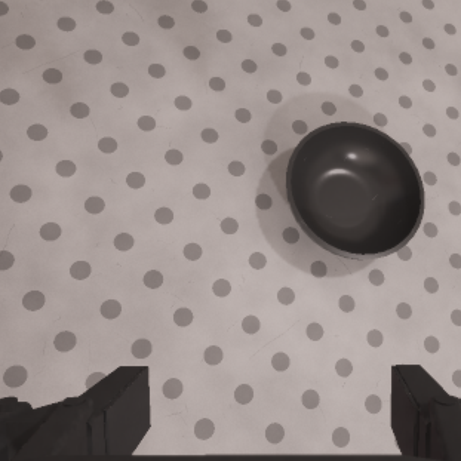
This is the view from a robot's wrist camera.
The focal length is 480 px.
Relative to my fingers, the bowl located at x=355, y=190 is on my right.
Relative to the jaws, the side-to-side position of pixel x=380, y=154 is 6.1cm right.
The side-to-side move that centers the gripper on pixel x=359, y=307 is 4.5cm right.
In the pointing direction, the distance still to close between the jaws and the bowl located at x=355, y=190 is 19.5cm.
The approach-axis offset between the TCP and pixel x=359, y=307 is 16.9cm.
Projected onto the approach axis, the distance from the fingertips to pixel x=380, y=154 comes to 19.6cm.
